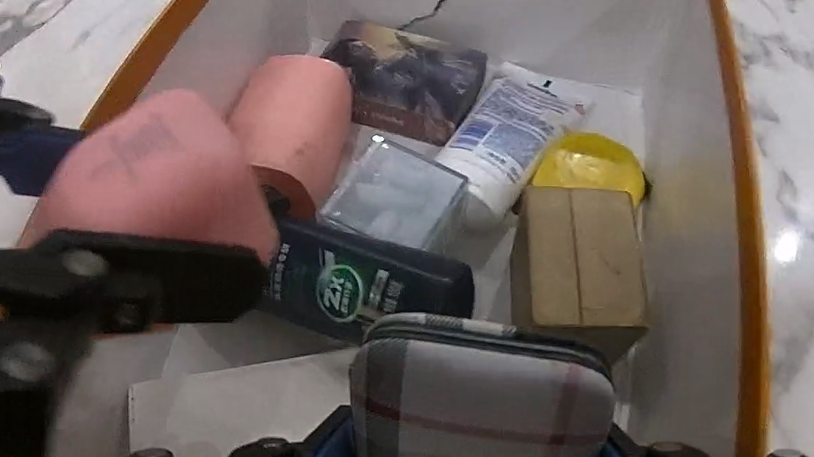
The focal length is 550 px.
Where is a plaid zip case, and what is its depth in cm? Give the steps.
Pixel: (481, 427)
Edges: (354, 430), (608, 437)
Size in pixels = √((608 − 354)² + (437 − 430)²) = 254 px
True size ≈ 5.4 cm
Distance from the camera = focal length × true size / size in pixels = 550 × 5.4 / 254 = 11.7 cm
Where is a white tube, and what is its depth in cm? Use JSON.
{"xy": [518, 126], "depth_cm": 27.2}
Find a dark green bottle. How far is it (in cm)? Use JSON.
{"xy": [363, 287], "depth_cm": 19.1}
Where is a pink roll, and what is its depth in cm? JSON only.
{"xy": [293, 118], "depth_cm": 22.9}
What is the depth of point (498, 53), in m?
0.305
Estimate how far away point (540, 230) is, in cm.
20.4
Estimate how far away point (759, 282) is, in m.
0.136
